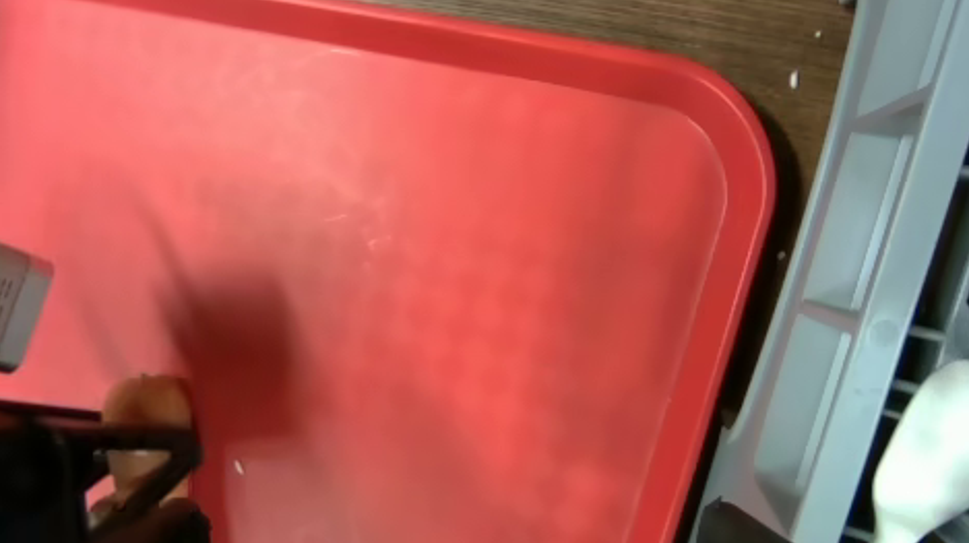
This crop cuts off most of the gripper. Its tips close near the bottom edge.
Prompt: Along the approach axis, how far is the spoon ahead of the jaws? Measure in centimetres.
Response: 7.4

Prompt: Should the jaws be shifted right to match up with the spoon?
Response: Yes.

